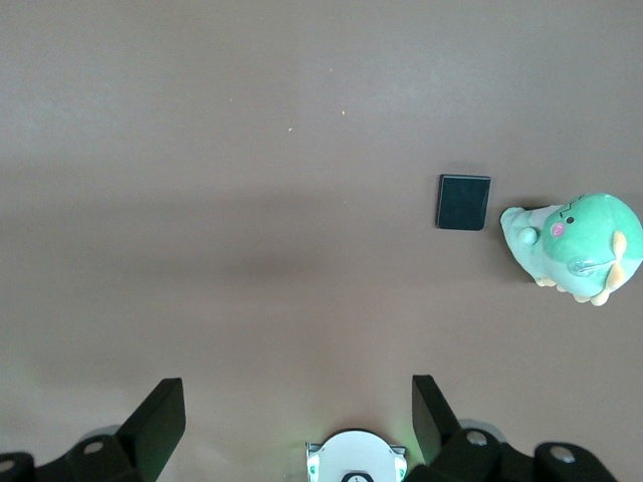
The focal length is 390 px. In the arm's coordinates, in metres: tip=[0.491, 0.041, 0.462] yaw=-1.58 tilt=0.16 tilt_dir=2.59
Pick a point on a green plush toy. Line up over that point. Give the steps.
Green plush toy: at (579, 246)
Going straight down, the gripper lands at: (338, 206)
Gap right in the image ≈ 0.280 m
Gap up in the image ≈ -0.019 m
Image right, in the arm's axes = (cos(yaw), sin(yaw)) = (cos(-1.58), sin(-1.58)) = (-0.009, -1.000)
Image up, in the arm's axes = (-sin(yaw), cos(yaw)) = (1.000, -0.009)
Move = gap right · image right + gap up · image up = 0.280 · (-0.009, -1.000) + (-0.019) · (1.000, -0.009) = (-0.022, -0.280) m
New position = tip + move = (0.491, 0.041) + (-0.022, -0.280) = (0.469, -0.239) m
Length of the move = √((-0.022)² + (-0.280)²) = 0.281 m
Lined up before moving (within 0.02 m)? 0.281 ≥ 0.02, so no
